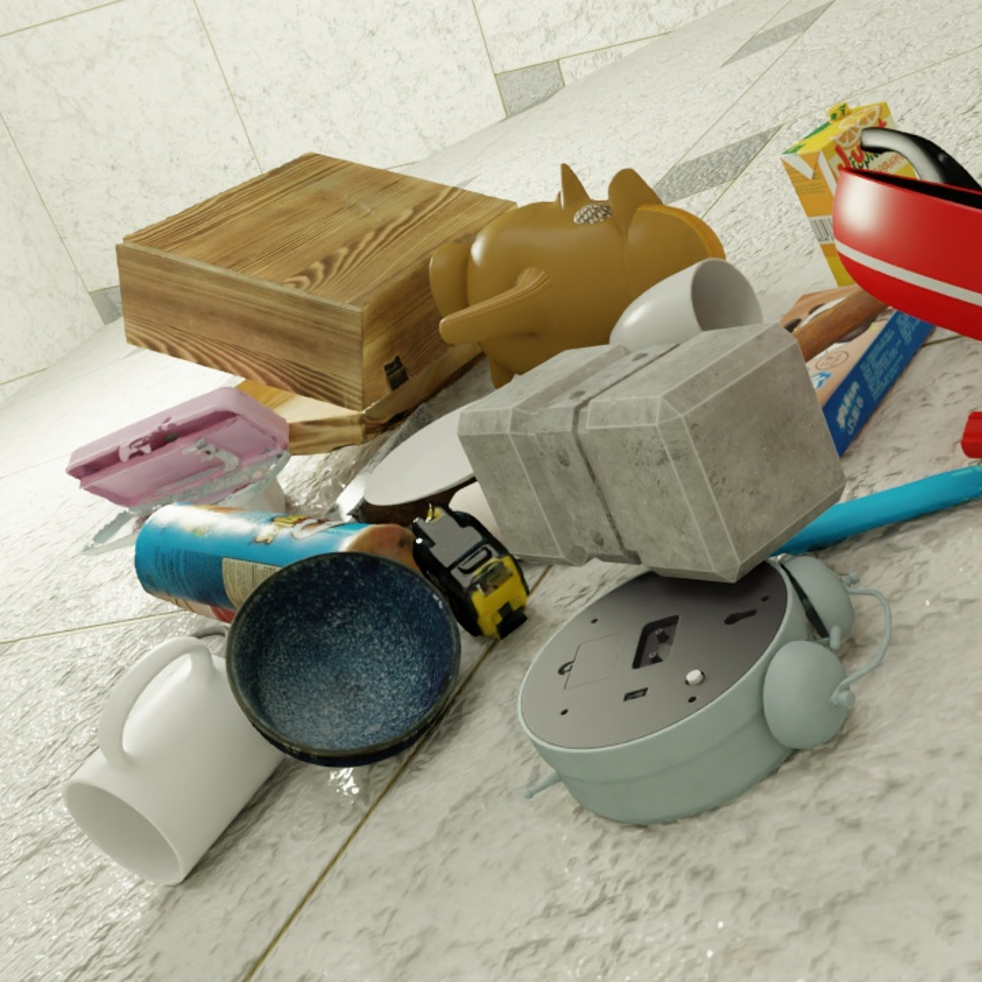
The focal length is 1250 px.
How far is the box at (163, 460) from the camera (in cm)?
99.0
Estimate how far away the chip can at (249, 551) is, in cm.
77.2
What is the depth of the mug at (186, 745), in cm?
62.6
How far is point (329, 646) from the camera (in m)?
0.604
